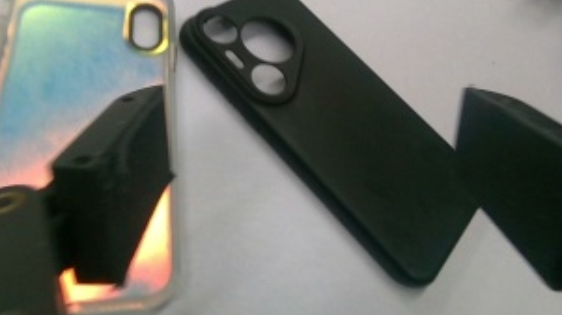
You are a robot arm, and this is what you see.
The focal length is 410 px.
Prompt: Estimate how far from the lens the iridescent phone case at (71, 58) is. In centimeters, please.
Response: 18.1 centimeters

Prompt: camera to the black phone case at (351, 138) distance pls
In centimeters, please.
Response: 19.4 centimeters

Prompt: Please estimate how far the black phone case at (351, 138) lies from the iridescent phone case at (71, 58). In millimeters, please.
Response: 134 millimeters

